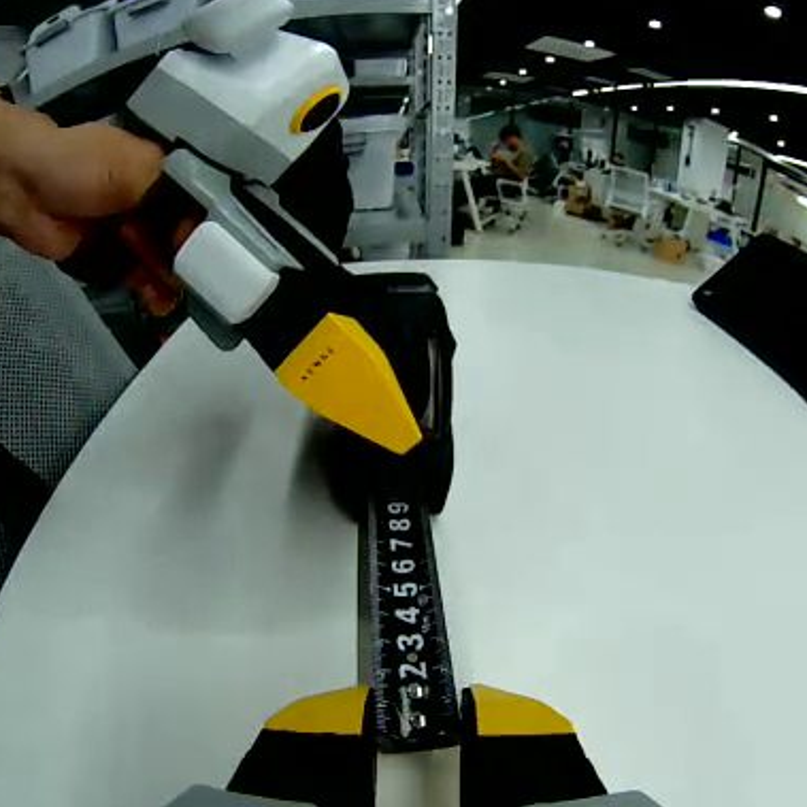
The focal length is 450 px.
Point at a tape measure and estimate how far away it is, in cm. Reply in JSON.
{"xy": [399, 578], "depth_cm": 14.0}
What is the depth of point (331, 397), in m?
0.14
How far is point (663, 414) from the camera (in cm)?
25.9
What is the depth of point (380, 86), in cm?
135.1
